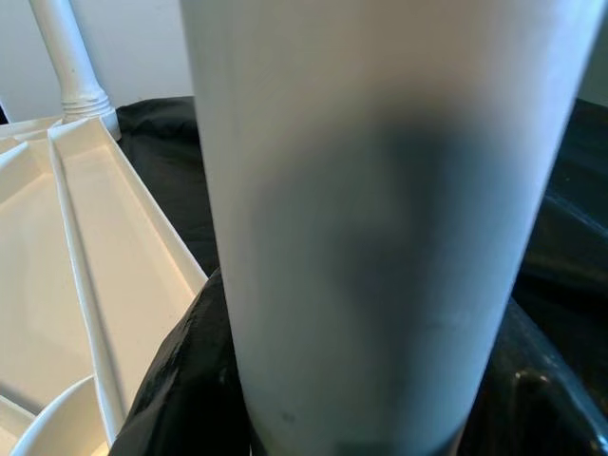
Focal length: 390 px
Input: Going by depth from the camera, is the surface at [269, 94] the nearer one relative to the surface at [114, 313]?
Options: No | Yes
Output: Yes
Input: For this image, is the camera closer to the surface at [34, 175] or not, when compared with the surface at [92, 135]?
Options: Yes | No
Output: Yes
Input: Distance of the surface at [170, 136] from the lens?
Options: 160 mm | 414 mm | 99 mm | 257 mm
Output: 414 mm
Input: how far apart the surface at [170, 136] and the surface at [92, 135]
Options: 77 mm | 42 mm | 143 mm | 23 mm
Output: 77 mm
Input: What distance separates the surface at [400, 135] from the camera?
Options: 47 mm | 24 mm
Output: 47 mm
Input: What is the distance between the camera and the surface at [104, 243]?
Options: 240 mm | 449 mm | 843 mm
Output: 240 mm
